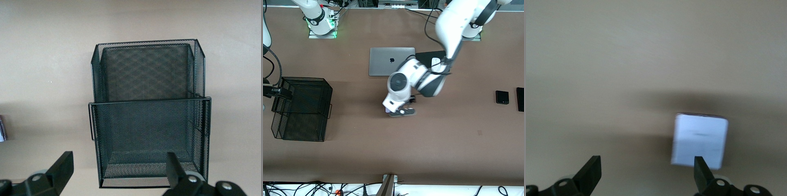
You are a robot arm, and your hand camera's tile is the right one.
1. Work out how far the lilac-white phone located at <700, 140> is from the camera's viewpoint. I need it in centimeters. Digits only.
20.9
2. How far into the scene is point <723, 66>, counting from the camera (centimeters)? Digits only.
23.4
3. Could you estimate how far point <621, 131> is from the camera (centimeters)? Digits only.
26.5
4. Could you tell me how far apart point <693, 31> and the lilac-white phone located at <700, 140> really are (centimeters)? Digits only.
15.4
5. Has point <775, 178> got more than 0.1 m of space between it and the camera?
Yes.
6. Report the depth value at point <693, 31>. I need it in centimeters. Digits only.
22.8
